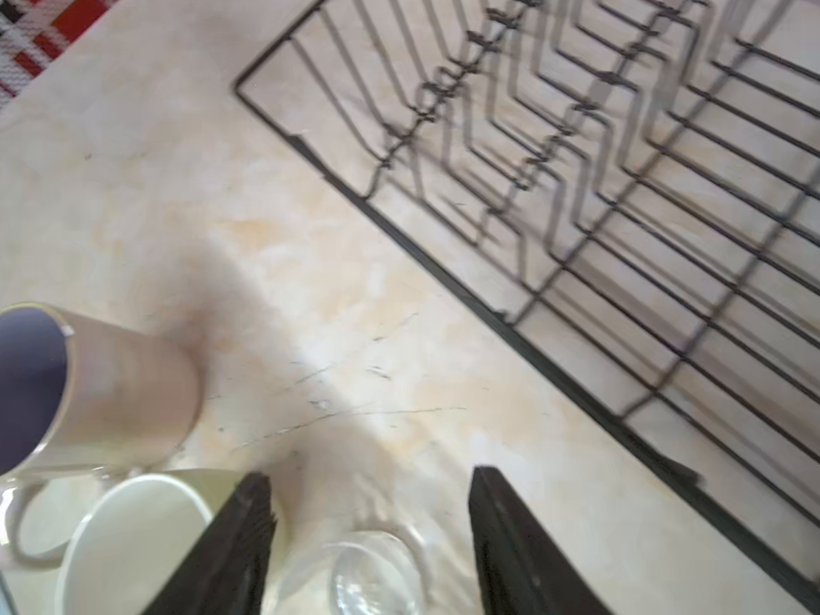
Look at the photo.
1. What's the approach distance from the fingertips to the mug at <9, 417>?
about 122 millimeters
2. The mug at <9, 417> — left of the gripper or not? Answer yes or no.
yes
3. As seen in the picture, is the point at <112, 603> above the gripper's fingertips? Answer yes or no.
no
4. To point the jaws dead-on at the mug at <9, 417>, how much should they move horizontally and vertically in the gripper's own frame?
208 millimeters left, 96 millimeters down
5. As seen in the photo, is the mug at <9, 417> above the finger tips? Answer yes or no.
yes
